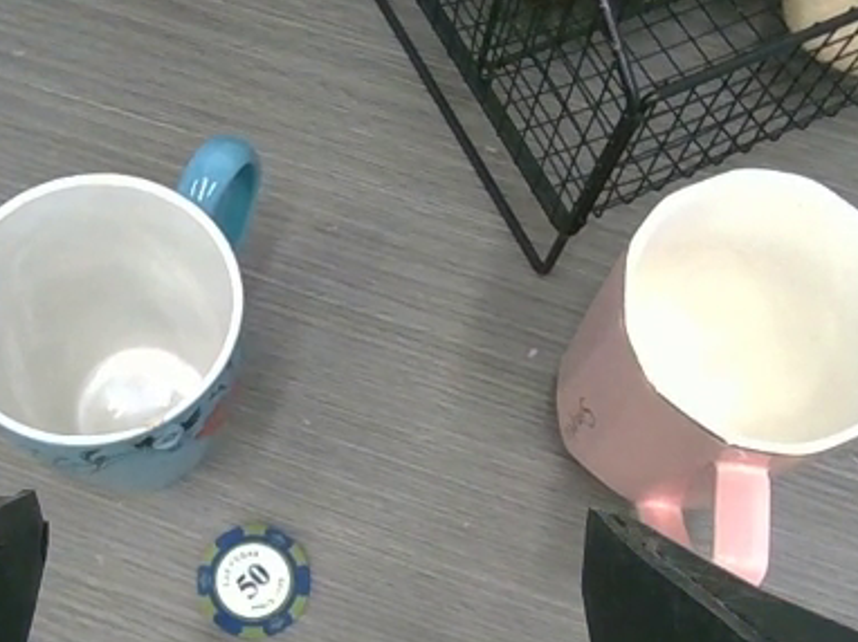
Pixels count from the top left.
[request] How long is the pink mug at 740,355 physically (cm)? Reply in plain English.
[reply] The estimate for the length of the pink mug at 740,355 is 10.7 cm.
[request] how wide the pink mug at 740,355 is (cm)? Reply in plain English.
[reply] For the pink mug at 740,355, the width is 7.5 cm.
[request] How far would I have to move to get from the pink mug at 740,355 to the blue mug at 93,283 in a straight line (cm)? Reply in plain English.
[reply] A straight line from the pink mug at 740,355 to the blue mug at 93,283 would be 20.7 cm long.
